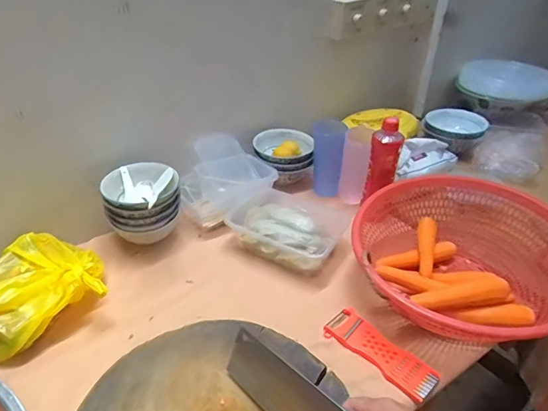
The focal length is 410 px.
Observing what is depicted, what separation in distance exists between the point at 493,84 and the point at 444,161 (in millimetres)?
456

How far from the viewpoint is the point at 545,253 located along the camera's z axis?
0.752m

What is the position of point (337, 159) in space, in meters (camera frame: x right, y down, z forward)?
(0.140, -0.103, 0.932)

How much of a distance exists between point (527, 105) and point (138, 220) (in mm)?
1259

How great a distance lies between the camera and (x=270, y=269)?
784 mm

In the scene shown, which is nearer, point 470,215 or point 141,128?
point 470,215

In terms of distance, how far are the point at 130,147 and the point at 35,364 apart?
58.0cm

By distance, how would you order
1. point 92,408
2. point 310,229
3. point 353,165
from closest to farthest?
point 92,408 → point 310,229 → point 353,165

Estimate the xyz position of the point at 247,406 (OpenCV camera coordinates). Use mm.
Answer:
(-36, 264, 540)

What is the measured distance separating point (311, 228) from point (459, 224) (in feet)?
0.975

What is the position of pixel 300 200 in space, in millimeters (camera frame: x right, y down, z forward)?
(55, -11, 886)

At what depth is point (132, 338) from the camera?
0.665m

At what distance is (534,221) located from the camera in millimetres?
776

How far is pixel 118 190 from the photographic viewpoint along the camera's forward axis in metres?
0.787

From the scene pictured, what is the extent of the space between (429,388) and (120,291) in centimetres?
53.2

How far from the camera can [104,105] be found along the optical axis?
98.5 cm

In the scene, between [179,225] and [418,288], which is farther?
[179,225]

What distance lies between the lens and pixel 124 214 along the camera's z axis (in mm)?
755

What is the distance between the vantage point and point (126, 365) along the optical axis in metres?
0.578

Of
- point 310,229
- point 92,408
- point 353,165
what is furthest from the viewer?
point 353,165

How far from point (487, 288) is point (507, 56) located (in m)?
1.179

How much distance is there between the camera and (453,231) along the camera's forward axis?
2.786ft
